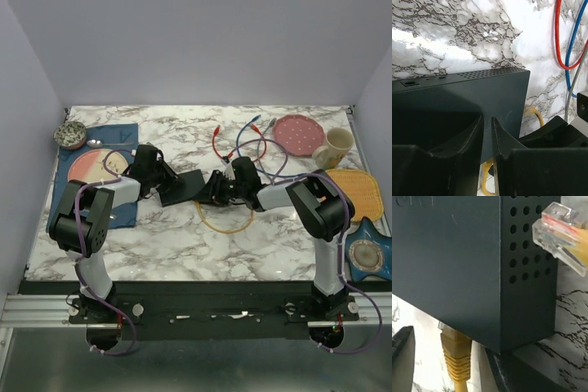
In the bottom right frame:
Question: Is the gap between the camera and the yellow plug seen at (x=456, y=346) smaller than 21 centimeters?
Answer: Yes.

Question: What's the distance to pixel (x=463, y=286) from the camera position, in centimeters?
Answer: 11.3

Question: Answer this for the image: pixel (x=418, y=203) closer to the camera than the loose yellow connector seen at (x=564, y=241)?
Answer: No.

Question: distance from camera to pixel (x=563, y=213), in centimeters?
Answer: 7.9

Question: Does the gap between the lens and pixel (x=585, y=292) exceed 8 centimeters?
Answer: Yes.

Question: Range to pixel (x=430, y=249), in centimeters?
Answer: 12.7

